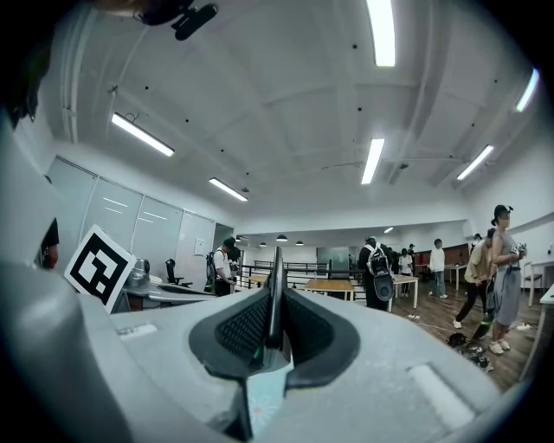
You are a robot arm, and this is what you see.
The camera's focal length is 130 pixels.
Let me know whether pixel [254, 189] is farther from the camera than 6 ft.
yes

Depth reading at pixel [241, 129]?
7.3 ft

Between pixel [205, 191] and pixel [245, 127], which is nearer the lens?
pixel [245, 127]

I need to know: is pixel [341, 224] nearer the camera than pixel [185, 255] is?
no

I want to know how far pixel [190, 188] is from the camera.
10.4 ft

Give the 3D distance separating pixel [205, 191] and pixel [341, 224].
13.6 ft

